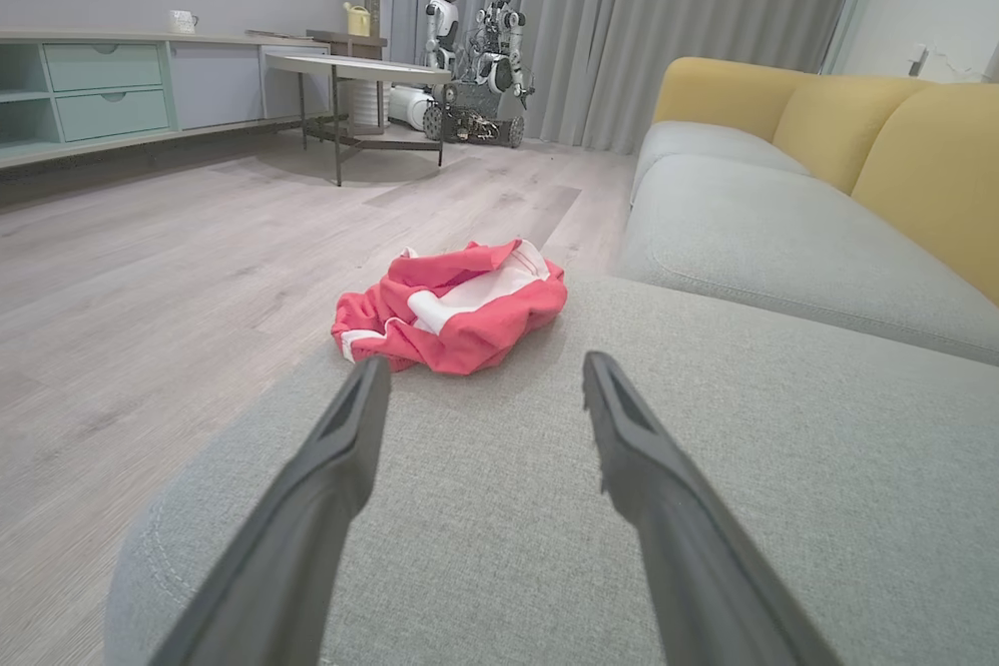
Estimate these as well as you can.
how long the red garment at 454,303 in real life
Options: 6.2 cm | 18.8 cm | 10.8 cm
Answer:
18.8 cm
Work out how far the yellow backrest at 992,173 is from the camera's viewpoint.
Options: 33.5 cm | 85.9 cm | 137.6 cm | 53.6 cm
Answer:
85.9 cm
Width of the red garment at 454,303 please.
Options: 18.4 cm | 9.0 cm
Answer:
9.0 cm
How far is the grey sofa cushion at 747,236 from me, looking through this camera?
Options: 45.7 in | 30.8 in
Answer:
30.8 in
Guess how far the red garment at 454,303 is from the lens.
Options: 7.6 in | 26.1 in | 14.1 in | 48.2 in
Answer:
14.1 in
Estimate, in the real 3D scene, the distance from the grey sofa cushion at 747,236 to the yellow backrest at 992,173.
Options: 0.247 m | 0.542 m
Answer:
0.542 m
